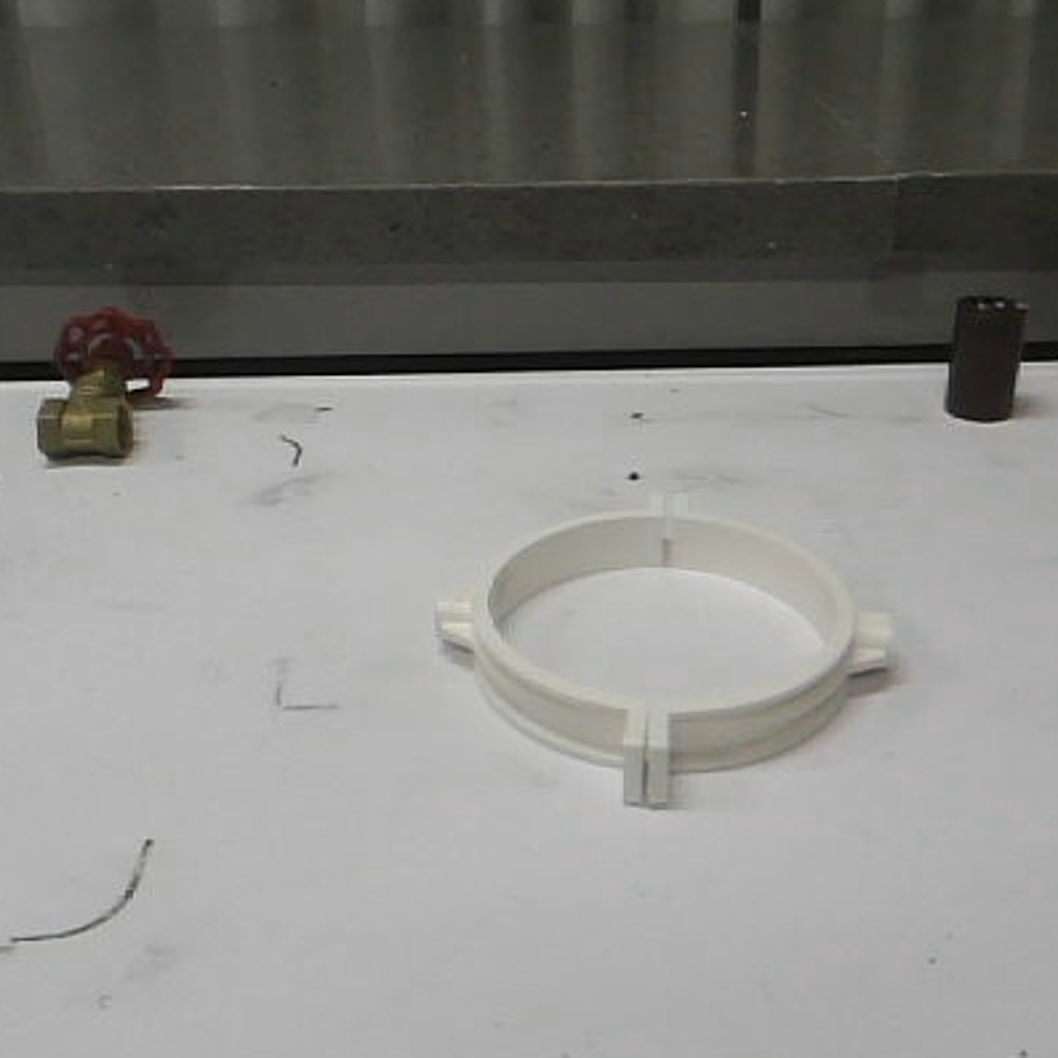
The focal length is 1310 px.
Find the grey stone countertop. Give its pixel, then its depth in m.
(720, 145), 1.251 m
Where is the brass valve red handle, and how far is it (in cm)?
(118, 355), 59.9 cm
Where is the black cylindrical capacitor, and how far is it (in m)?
(987, 334), 0.574 m
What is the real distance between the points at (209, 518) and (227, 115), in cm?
87.4
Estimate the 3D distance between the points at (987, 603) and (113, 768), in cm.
29.0
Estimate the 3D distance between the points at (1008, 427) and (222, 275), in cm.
37.6
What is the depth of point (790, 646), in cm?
43.1
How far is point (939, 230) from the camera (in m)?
0.63
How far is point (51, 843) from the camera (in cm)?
35.0
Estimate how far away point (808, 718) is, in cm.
38.4
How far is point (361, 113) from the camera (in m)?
1.31
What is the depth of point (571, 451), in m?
0.58
